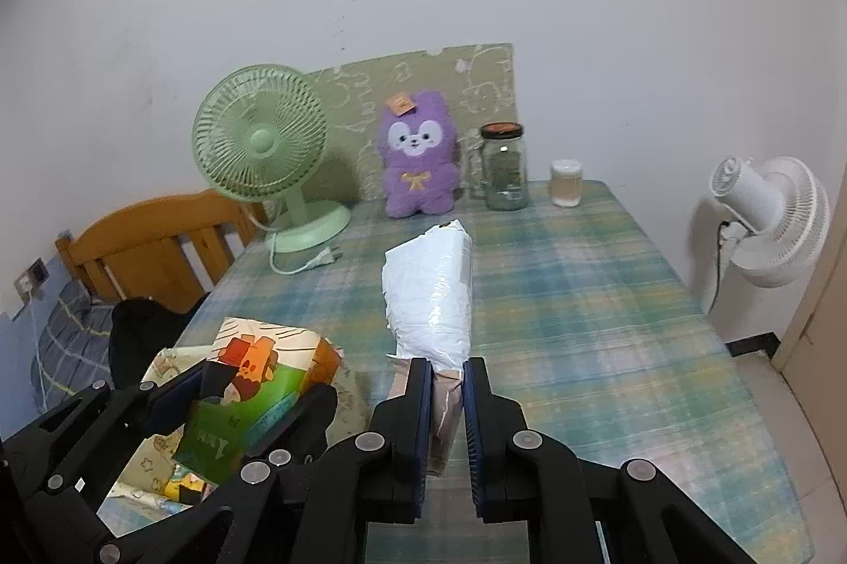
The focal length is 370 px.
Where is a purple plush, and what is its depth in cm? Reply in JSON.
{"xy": [416, 142], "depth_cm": 58.1}
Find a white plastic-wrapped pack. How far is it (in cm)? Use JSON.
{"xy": [426, 273], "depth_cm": 13.7}
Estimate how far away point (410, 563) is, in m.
0.203
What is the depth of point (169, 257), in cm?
77.7
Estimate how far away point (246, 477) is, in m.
0.062
